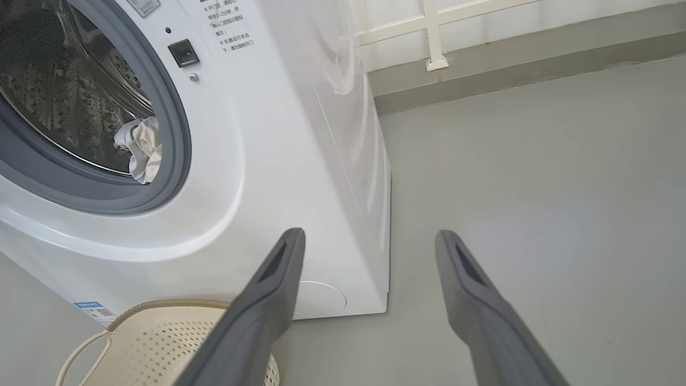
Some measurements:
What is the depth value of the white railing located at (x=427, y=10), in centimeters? about 93.1 centimeters
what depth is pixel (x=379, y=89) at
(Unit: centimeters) about 101.7 centimeters
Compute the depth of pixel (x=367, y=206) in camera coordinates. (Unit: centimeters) about 47.7 centimeters
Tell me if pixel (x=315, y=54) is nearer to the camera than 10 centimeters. no
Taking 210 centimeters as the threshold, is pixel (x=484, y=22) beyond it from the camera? no
